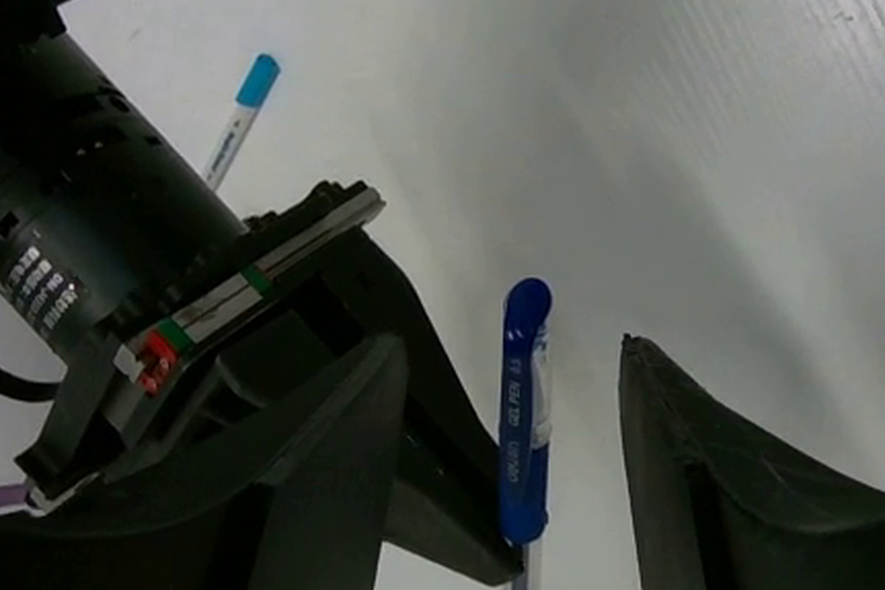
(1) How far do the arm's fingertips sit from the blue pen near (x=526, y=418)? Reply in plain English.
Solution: The blue pen near (x=526, y=418) sits 1.4 cm from the gripper's fingertips.
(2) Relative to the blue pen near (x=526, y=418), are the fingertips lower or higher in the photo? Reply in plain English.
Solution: In the photo, the fingertips appear higher than the blue pen near (x=526, y=418).
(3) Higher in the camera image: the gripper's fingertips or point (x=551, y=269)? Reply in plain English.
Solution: Point (x=551, y=269) is higher in the camera image.
